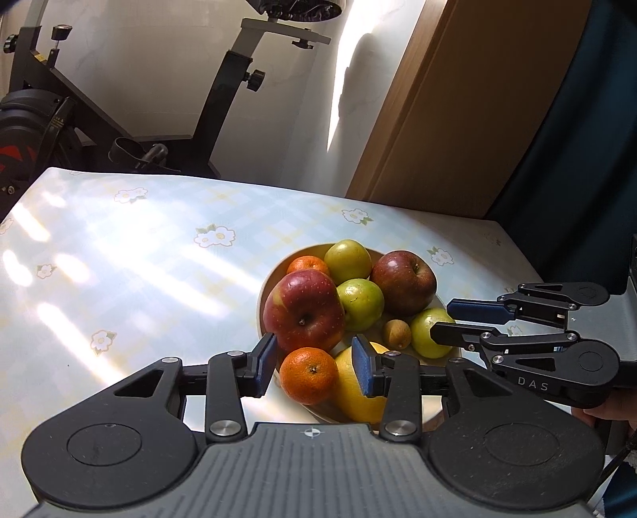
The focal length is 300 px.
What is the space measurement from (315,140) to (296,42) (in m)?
0.282

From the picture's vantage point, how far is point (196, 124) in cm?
83.4

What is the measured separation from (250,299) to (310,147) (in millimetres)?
632

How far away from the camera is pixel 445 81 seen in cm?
33.6

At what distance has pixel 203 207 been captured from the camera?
333 mm

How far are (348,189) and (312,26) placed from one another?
1.947 feet

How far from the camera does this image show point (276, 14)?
441mm

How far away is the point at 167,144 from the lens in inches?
24.18

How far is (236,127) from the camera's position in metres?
0.888

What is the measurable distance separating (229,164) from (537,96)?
0.944 meters

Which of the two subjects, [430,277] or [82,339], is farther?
[430,277]

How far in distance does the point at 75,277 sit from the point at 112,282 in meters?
0.043

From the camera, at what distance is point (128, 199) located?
306 millimetres

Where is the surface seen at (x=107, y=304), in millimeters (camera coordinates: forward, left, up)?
(210, 178, -31)

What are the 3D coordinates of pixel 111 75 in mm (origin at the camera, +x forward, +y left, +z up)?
(611, 629, 600)

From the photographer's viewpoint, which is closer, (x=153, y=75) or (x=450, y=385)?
(x=450, y=385)

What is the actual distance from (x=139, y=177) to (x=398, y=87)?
39.6 cm

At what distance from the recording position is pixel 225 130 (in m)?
0.882

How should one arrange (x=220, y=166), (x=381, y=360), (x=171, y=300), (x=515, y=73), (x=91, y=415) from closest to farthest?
(x=91, y=415) < (x=381, y=360) < (x=171, y=300) < (x=515, y=73) < (x=220, y=166)

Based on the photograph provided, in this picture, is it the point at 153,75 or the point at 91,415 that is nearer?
the point at 91,415

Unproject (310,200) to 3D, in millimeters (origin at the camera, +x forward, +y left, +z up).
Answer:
(405, 4, 94)

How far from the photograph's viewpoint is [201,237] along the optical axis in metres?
0.298

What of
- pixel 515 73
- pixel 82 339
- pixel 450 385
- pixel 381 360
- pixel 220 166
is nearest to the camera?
pixel 450 385
